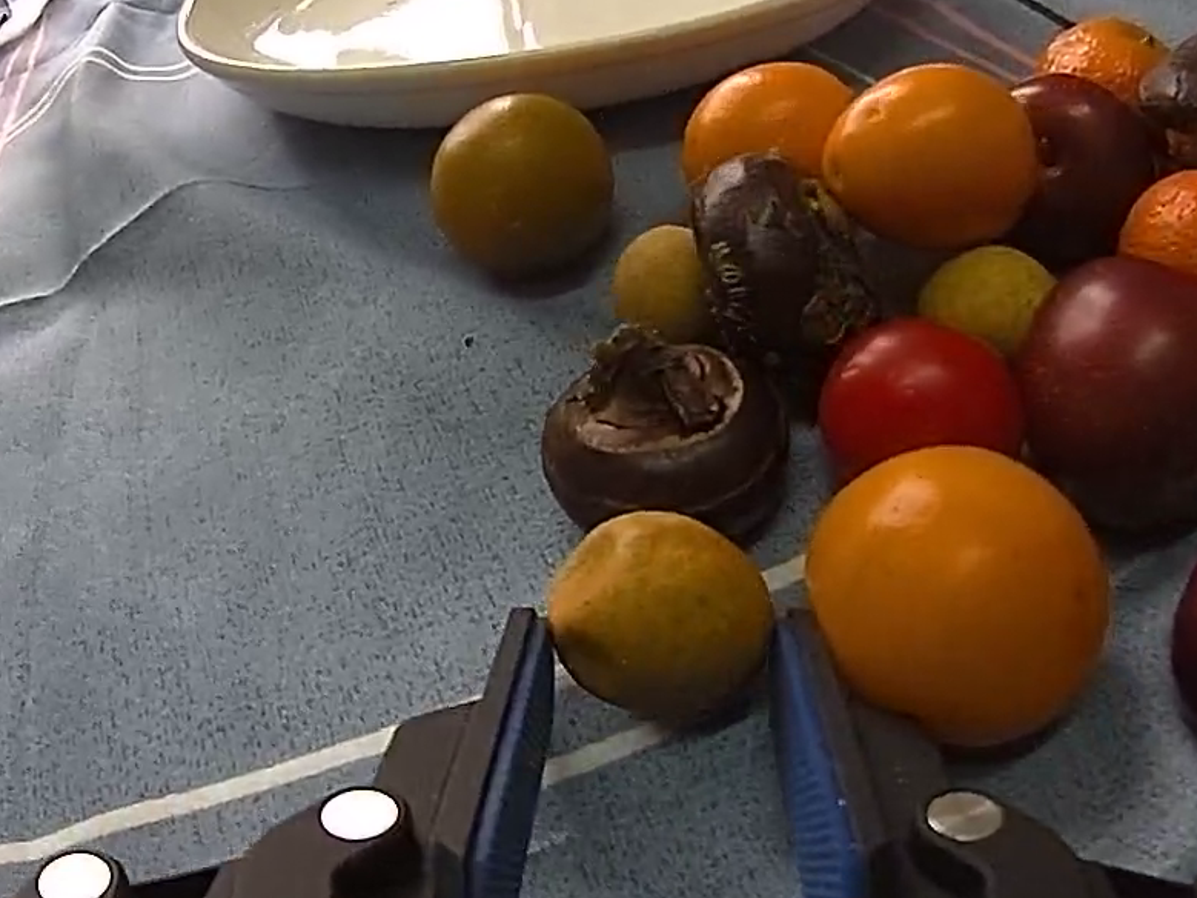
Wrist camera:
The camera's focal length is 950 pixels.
From the camera's viewpoint, on which side of the dark plum near (x=1148, y=392) is the small yellow-green fruit near (x=659, y=615) not located: right or left? Format: JSON
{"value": "right"}
The red tomato near (x=921, y=397) never gets reached by a sideways scan starting at the image centre if the scan goes which way, left or right? Format: JSON
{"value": "left"}
For a person standing opposite the camera and facing it, which side of the dark plum near (x=1148, y=392) is the red tomato near (x=921, y=397) on from their point of view, right or left? Format: JSON
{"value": "right"}
After mirroring the image left-to-right, which would appear higher, the small yellow-green fruit near (x=659, y=615) or the single yellow-green fruit near (x=521, y=185)? Format: JSON
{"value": "the single yellow-green fruit"}
Counting pixel rows from the top of the image, which of the single yellow-green fruit near (x=521, y=185) or the red tomato near (x=921, y=397) has the higher row index? Format: JSON
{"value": "the red tomato"}
